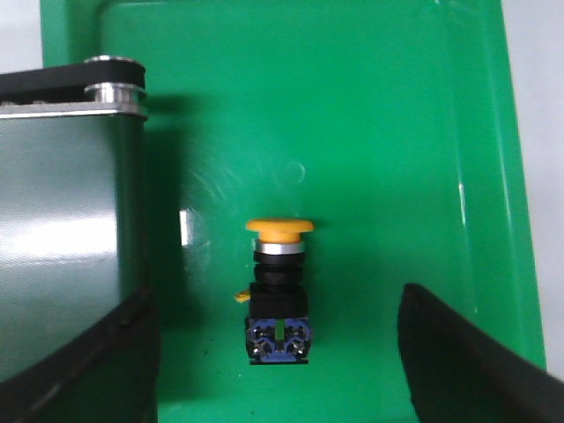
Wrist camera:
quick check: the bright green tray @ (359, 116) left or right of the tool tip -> For the bright green tray @ (359, 116), it's right.
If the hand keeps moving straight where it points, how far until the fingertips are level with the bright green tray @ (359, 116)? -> About 18.5 cm.
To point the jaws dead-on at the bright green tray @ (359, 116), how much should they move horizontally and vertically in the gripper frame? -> It's 4.7 cm to the right and 2.3 cm up in the gripper's frame.
